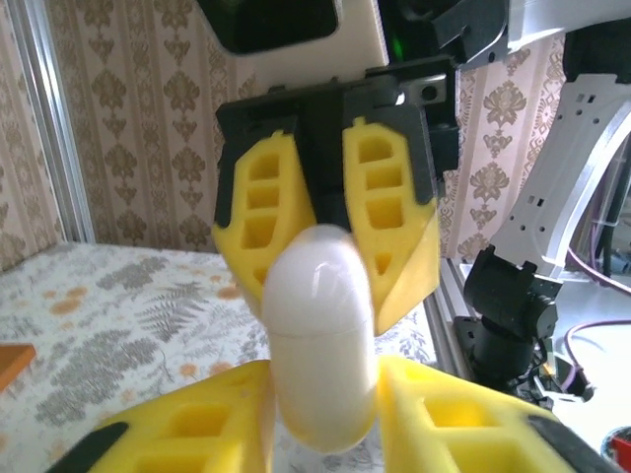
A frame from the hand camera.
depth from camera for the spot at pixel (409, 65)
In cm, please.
14.1cm
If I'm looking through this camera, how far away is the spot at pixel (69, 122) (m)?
0.736m
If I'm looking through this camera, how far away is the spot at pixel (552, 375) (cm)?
45.5cm
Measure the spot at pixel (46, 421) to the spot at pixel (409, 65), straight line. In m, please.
0.460m
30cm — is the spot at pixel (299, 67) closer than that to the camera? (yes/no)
yes
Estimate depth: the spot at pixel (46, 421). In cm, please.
38.0cm
